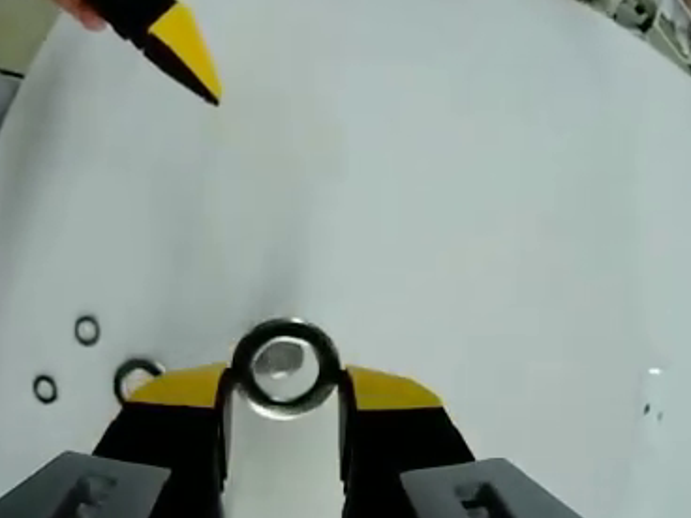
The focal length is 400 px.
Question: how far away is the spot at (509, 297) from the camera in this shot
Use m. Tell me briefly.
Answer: 0.266 m.

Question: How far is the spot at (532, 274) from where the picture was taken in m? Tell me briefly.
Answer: About 0.274 m.

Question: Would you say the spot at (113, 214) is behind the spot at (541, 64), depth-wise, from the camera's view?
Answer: No

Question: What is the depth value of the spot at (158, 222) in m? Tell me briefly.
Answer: That's 0.220 m.

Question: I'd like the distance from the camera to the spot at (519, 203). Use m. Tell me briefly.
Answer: It's roughly 0.283 m from the lens.

